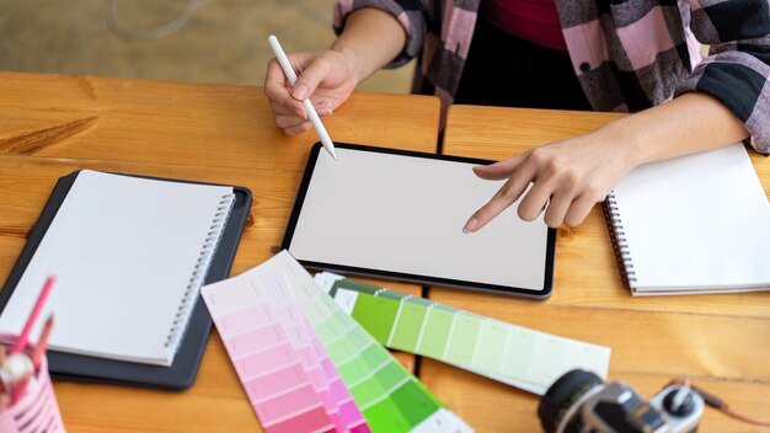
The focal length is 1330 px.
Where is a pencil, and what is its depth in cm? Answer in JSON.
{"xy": [305, 102], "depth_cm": 149.7}
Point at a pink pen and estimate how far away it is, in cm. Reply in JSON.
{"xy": [32, 316], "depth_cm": 110.8}
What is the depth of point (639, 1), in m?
1.629
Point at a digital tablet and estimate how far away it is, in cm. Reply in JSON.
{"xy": [413, 224], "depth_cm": 142.5}
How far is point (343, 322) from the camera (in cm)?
132.5
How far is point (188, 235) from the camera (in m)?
1.406
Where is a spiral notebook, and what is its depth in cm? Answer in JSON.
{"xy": [693, 225], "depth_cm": 141.8}
